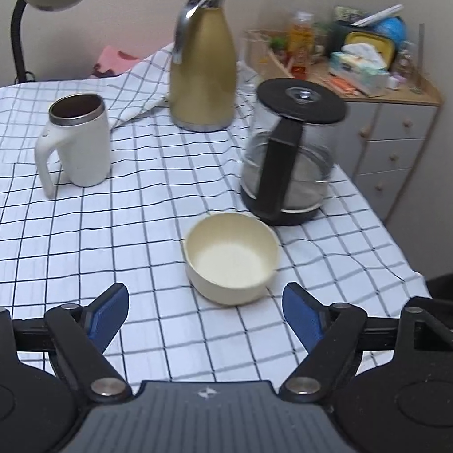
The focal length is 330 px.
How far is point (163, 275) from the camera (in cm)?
41.5
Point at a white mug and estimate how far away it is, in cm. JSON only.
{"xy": [79, 144], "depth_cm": 45.9}
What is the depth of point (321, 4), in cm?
89.3
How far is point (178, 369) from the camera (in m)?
0.33
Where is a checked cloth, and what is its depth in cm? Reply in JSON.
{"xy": [68, 251], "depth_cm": 42.9}
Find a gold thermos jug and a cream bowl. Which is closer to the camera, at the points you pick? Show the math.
Gold thermos jug: pixel (203, 60), depth ≈ 55.9 cm
Cream bowl: pixel (231, 258), depth ≈ 43.3 cm
Comparison: 43.3 < 55.9
Closer: cream bowl
